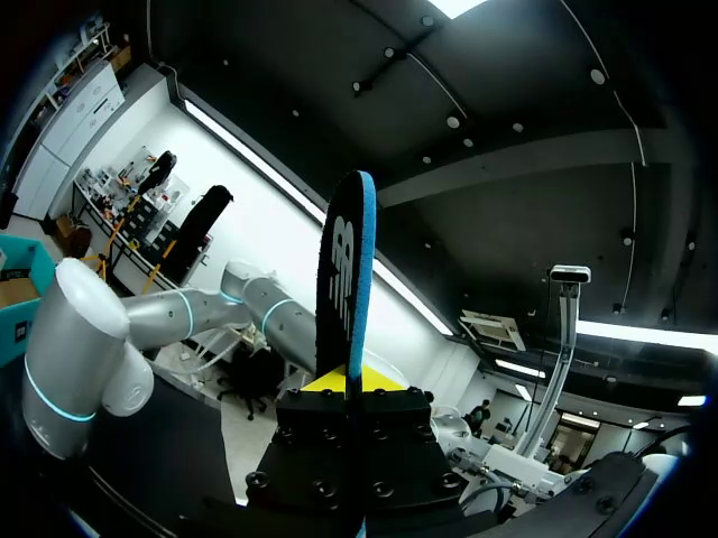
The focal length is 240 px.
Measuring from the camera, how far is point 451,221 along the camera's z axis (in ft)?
9.49

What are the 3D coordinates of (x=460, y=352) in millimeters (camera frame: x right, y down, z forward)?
(2238, 1676, 4594)

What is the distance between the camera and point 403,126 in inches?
79.91

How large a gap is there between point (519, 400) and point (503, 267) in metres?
3.85

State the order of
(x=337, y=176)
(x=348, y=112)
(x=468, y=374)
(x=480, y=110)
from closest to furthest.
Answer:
(x=480, y=110) < (x=348, y=112) < (x=337, y=176) < (x=468, y=374)

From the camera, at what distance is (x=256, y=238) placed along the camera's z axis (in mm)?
2904

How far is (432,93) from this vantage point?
1524mm

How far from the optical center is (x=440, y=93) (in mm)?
1482

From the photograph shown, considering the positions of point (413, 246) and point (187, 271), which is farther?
point (413, 246)

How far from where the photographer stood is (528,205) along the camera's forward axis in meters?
1.87

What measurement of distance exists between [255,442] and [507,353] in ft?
14.63

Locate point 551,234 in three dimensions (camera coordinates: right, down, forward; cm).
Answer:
(211.3, -43.8, 191.1)

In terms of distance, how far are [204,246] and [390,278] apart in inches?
105.59

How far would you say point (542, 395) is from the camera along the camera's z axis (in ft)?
12.23

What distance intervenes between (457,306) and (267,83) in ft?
15.61

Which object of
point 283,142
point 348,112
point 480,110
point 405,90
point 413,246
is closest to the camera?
point 480,110

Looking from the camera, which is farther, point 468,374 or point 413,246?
point 468,374

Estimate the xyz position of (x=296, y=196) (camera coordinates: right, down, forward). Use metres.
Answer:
(-0.786, -1.023, 2.911)

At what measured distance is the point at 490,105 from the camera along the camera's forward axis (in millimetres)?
1319

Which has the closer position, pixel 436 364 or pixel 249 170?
pixel 249 170

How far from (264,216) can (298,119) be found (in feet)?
4.75

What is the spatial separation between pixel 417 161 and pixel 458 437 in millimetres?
2421

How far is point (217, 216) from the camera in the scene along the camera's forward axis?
1.95 metres
